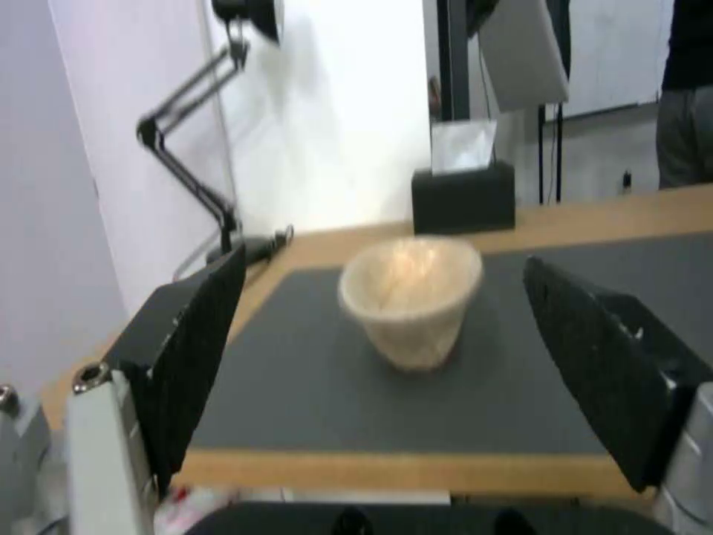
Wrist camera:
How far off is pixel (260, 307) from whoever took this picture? 56.7 cm
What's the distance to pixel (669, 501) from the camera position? 7.3 cm
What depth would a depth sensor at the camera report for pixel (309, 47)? 86.2 cm
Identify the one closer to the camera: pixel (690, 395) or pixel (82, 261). pixel (690, 395)
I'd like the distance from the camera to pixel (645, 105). 254.2 cm
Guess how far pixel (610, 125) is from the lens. 262.8 cm
